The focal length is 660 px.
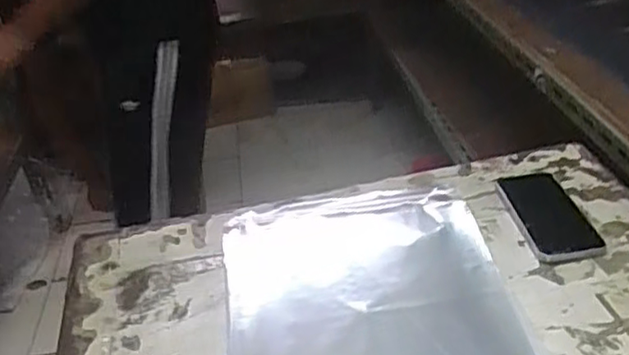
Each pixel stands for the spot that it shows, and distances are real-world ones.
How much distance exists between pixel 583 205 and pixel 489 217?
0.374ft

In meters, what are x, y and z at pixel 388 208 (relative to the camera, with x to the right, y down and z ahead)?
(0.096, 0.040, 0.842)

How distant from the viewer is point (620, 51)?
1061mm

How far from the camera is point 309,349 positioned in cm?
66.2

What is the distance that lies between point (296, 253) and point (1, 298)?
131.4 cm

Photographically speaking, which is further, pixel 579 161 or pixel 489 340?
pixel 579 161

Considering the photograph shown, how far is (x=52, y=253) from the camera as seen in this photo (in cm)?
192.1

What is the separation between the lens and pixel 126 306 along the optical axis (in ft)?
2.439

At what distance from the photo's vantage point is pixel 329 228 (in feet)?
2.788

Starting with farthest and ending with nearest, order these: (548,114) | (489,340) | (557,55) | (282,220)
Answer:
(548,114) → (557,55) → (282,220) → (489,340)

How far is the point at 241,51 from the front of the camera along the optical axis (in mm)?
2484

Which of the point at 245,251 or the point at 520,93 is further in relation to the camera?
the point at 520,93

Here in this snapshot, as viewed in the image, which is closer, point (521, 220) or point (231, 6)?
point (521, 220)

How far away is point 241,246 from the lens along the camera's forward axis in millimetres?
855

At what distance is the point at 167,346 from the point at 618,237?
0.517 metres

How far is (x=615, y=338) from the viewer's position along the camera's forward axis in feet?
2.094

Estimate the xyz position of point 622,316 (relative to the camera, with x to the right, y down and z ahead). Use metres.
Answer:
(0.310, 0.140, 0.659)

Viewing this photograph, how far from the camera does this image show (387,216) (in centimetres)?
84.0

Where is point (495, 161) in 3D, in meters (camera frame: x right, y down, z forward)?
(0.248, -0.022, 0.897)

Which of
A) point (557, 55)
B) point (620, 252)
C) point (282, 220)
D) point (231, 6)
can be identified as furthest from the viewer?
point (231, 6)

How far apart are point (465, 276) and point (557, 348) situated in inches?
5.00

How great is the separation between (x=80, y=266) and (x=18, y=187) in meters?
1.195

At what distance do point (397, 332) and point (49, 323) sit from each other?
54.05 inches
